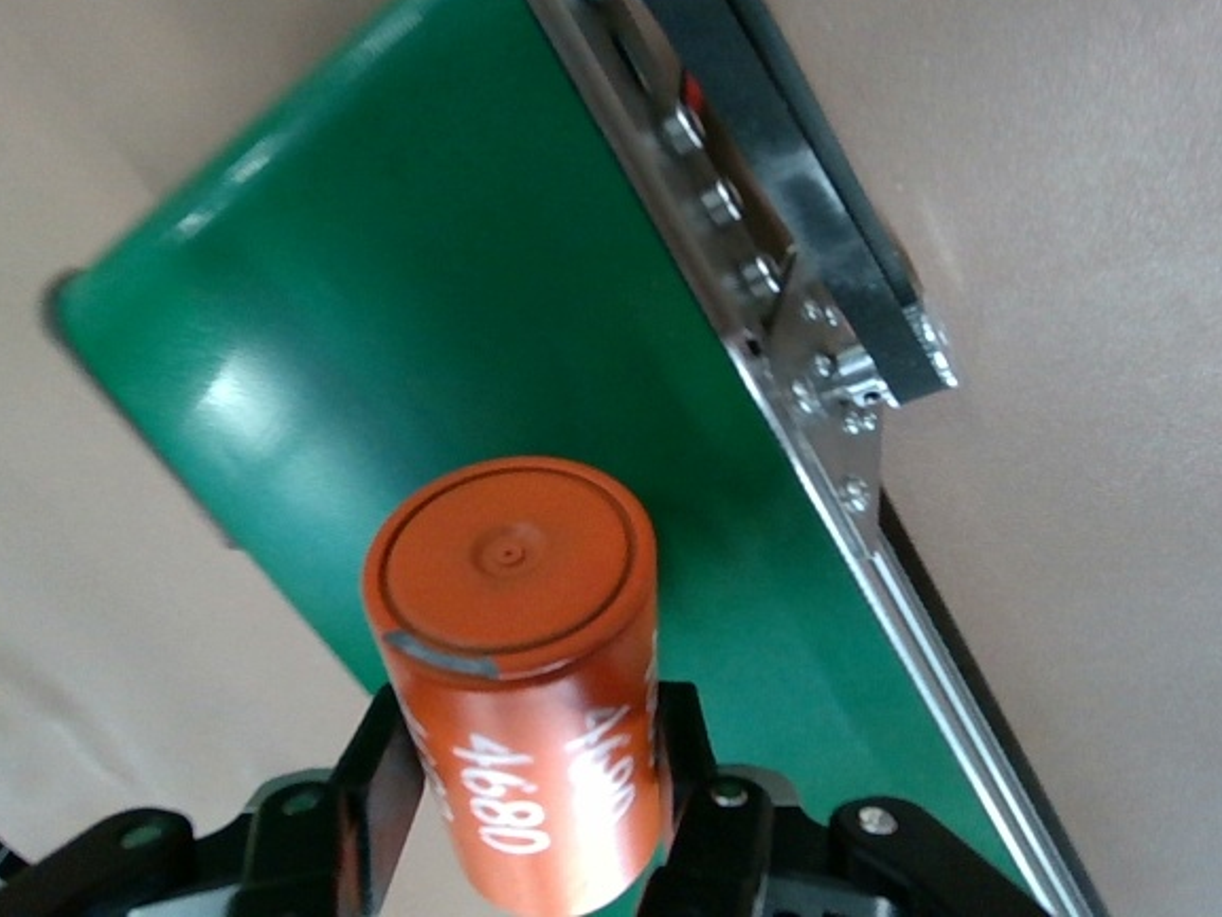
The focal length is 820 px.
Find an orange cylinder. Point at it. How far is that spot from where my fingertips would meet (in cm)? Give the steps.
Where the fingertips would meet: pixel (539, 728), depth ≈ 16.4 cm
Orange cylinder: pixel (511, 572), depth ≈ 12.6 cm
Ahead = object depth - fingertip depth = 12.6 - 16.4 = -3.8 cm
Right of the fingertips ≈ -0.2 cm
Down from the fingertips ≈ -3.9 cm
Distance = √(ahead² + right² + down²) = √((-3.8)² + (-0.2)² + (-3.9)²) = 5.4 cm
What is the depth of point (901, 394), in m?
0.174
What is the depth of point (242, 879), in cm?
9.4
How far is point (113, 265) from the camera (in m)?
0.189
